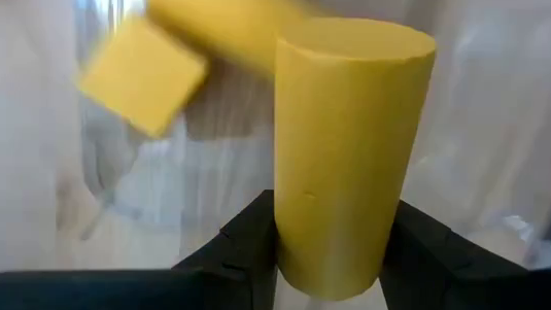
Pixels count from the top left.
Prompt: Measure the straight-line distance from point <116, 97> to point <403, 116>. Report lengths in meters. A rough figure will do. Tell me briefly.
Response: The distance from point <116, 97> to point <403, 116> is 0.09 m.

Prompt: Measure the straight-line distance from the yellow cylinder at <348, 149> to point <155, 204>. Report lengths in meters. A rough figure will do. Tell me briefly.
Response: The distance from the yellow cylinder at <348, 149> to point <155, 204> is 0.13 m.

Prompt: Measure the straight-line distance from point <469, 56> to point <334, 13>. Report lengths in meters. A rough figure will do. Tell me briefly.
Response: The distance from point <469, 56> to point <334, 13> is 0.08 m.

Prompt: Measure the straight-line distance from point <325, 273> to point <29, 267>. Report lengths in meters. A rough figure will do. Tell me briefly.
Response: The distance from point <325, 273> to point <29, 267> is 0.16 m.

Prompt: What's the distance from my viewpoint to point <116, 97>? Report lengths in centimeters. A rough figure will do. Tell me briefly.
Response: In this image, the depth of point <116, 97> is roughly 11 cm.

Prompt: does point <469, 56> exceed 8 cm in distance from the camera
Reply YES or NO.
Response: YES

